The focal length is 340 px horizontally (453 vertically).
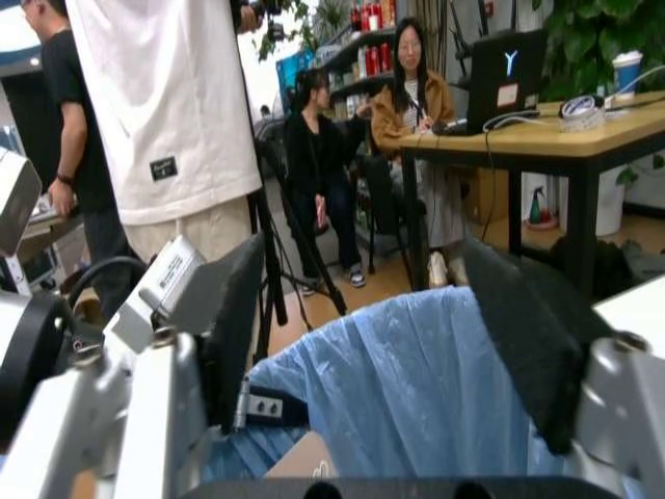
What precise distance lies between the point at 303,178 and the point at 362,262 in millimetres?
661

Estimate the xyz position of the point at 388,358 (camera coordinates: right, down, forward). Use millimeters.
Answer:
(42, 60, 252)

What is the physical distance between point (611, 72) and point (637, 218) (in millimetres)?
876

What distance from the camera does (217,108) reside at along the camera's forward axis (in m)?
0.704

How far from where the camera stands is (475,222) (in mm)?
2740

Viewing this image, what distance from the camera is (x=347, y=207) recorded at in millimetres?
2338

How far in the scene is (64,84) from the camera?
4.574ft

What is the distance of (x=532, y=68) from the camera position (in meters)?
1.330

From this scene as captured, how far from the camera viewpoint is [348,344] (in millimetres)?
260

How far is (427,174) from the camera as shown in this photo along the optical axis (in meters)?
1.782

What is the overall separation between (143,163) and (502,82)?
1272 millimetres

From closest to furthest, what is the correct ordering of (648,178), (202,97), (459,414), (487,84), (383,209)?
(459,414)
(202,97)
(487,84)
(383,209)
(648,178)

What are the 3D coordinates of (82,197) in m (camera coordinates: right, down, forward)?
(-1.166, -0.187, 1.553)

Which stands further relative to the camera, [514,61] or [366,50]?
[366,50]

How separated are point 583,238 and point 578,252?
32mm

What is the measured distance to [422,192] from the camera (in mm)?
1839

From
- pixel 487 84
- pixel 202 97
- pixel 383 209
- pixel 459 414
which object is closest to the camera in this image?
pixel 459 414

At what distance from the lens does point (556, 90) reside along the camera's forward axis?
2134mm

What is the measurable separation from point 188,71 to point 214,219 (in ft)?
0.762

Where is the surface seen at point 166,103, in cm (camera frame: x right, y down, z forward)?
(-33.4, -22.2, 67.4)

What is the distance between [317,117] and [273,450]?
6.938 feet

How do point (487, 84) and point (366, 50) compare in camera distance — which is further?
point (366, 50)

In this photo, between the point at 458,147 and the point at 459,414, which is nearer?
the point at 459,414
